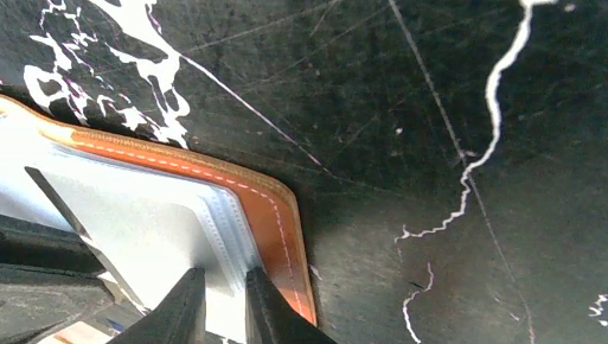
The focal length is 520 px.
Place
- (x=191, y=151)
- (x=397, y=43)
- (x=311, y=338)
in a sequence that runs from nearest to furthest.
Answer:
1. (x=397, y=43)
2. (x=311, y=338)
3. (x=191, y=151)

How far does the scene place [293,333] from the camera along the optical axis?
0.09 meters

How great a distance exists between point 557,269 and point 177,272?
4.19 inches

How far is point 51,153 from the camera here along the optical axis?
0.427 ft

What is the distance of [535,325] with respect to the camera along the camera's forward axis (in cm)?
10.8

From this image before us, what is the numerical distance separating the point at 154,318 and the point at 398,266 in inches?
2.08

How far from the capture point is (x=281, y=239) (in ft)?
0.40

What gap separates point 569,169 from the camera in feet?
0.24

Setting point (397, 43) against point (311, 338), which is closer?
point (397, 43)

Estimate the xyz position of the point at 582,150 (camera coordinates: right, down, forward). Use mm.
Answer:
(34, -3, 70)

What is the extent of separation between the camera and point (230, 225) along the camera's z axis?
0.403ft

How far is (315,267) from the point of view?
5.20 inches

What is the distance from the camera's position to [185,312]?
0.329ft

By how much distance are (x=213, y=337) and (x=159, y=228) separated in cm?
14.2

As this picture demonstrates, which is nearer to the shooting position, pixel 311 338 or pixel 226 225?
pixel 311 338

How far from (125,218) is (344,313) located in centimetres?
6.9

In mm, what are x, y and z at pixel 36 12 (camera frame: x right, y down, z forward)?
(-52, -31, 96)

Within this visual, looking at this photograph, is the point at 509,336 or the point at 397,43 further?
the point at 509,336

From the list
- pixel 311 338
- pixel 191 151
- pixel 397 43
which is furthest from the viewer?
pixel 191 151

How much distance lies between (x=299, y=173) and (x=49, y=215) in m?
0.11

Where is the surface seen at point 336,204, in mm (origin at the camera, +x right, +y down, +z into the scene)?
(6, 7, 105)

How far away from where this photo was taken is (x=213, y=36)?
0.266ft

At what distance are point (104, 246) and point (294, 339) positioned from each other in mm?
103
